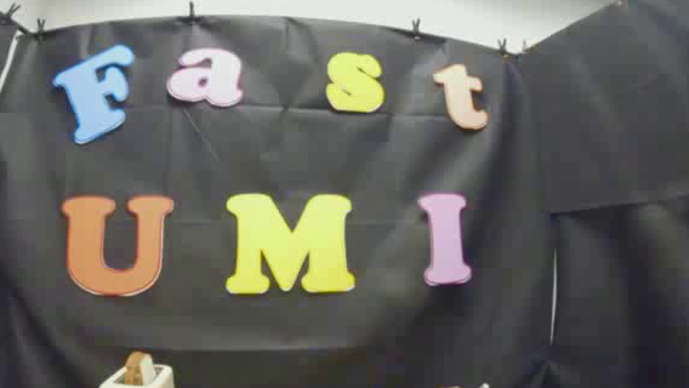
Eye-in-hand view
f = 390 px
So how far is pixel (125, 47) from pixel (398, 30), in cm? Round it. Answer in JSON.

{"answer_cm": 93}

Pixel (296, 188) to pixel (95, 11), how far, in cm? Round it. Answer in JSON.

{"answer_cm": 111}

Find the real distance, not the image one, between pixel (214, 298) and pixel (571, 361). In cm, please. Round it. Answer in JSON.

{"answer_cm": 116}

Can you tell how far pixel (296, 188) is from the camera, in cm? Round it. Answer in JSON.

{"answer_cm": 108}

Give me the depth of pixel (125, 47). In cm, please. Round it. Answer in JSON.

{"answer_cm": 104}

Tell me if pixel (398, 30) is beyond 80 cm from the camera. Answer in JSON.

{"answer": true}

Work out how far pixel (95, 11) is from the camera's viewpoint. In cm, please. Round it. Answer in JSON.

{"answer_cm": 110}

